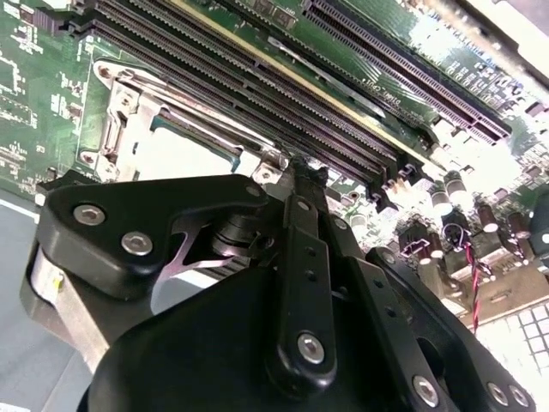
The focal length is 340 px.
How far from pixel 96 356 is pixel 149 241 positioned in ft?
0.080

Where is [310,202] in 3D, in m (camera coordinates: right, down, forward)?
(0.014, 0.000, 0.127)

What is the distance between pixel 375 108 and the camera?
0.409 feet

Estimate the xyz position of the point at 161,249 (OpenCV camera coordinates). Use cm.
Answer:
(-2.4, 1.0, 7.5)

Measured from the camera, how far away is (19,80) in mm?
152

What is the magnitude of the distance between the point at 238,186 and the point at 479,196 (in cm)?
11.8

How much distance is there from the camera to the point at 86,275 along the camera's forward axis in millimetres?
69

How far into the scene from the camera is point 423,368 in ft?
0.228

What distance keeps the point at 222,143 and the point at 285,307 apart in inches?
4.07

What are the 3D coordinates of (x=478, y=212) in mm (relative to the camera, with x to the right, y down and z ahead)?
(99, 4, 163)

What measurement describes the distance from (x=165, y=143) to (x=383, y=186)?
0.324 feet

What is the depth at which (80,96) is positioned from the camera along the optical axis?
153 mm

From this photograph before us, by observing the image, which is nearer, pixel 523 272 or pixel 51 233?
pixel 51 233

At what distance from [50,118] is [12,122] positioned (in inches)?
0.92

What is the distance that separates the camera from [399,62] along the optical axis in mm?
112

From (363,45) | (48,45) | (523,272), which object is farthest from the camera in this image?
(523,272)

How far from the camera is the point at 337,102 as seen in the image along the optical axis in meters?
0.123

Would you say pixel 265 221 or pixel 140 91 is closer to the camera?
pixel 265 221

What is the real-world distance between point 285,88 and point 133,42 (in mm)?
60

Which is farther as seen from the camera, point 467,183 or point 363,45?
point 467,183

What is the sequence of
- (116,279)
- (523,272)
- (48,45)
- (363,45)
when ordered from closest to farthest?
(116,279) < (363,45) < (48,45) < (523,272)

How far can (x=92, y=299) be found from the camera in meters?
0.068

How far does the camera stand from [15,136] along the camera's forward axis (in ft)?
0.578
